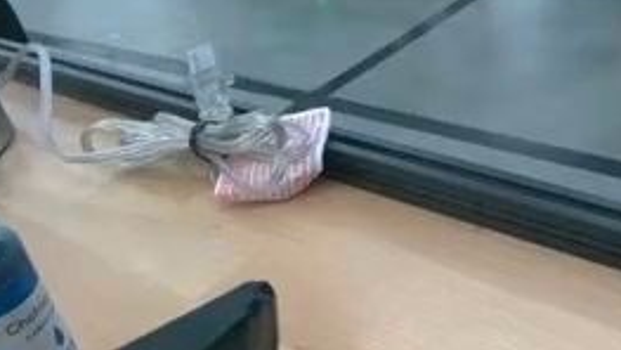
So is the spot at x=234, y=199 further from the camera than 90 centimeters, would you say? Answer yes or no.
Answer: no
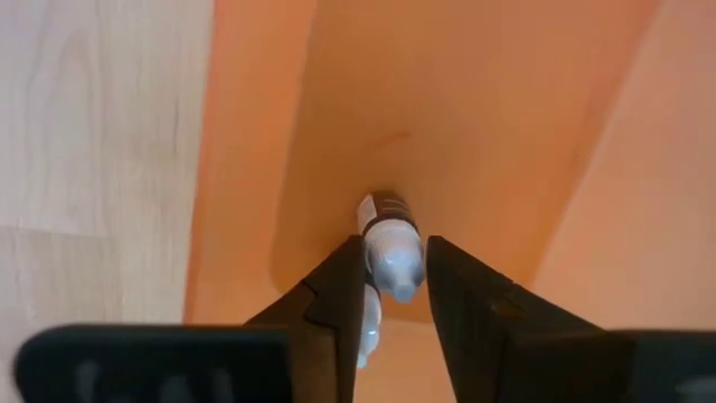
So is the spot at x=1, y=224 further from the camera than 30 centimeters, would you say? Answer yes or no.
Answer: no
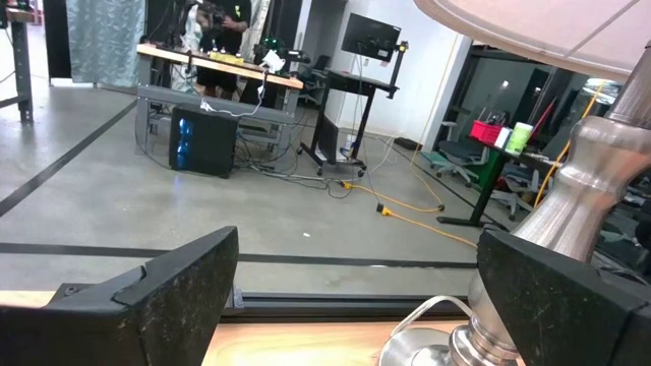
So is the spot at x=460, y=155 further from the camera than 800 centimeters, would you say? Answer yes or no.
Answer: no
